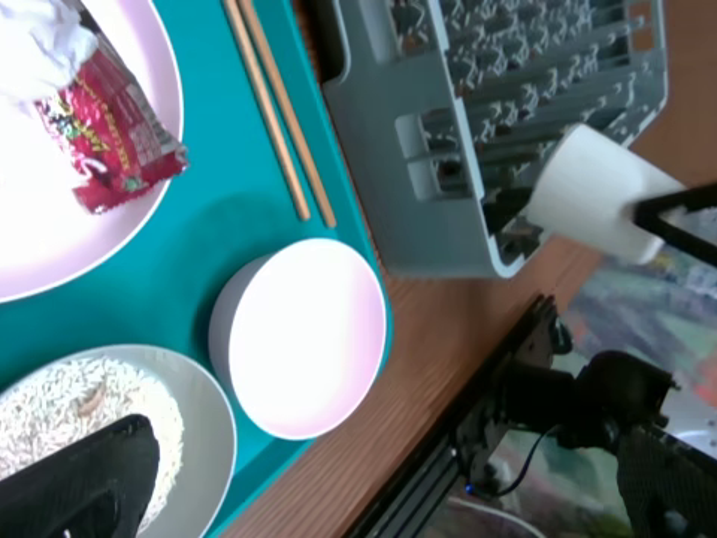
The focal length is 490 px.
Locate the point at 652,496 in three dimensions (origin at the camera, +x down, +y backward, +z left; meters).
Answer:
(0.040, -0.080, -0.051)

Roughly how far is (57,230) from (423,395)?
12.61 inches

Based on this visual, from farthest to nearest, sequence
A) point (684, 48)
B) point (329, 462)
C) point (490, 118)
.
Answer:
point (684, 48) → point (490, 118) → point (329, 462)

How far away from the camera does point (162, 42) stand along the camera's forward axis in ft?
0.82

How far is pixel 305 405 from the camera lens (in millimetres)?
317

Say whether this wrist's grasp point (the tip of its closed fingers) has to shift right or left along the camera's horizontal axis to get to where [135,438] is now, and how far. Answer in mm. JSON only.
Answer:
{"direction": "left", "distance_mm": 46}

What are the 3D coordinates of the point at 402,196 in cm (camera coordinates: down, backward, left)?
(-5.3, -35.7, -3.3)

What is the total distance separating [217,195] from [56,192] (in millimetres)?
84

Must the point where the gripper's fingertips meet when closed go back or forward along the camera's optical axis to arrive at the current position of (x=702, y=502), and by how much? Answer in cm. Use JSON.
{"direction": "back", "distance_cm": 2.7}

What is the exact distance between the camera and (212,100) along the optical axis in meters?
0.29

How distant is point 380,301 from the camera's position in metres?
0.33

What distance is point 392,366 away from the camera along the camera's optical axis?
1.359 ft

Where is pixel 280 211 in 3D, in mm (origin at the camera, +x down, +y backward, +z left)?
(-38, -328, 52)

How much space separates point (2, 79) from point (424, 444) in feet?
1.29

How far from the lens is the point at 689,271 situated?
838mm

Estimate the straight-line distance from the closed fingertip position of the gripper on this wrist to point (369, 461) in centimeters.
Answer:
33.0

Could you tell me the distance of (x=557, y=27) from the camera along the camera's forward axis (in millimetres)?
547

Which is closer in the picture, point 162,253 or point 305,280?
point 162,253

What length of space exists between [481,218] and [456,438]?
0.739ft

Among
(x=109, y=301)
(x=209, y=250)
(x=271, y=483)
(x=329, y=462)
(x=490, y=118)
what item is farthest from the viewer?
(x=490, y=118)

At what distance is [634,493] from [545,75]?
1.706 feet

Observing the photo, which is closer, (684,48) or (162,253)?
(162,253)

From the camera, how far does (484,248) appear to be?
0.33 metres

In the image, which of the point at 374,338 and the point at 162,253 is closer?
the point at 162,253

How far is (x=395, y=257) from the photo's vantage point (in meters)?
0.39

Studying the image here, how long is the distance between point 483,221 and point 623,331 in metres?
0.82

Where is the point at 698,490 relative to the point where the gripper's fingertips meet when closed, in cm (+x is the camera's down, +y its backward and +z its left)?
(-0.1, 2.6, -4.5)
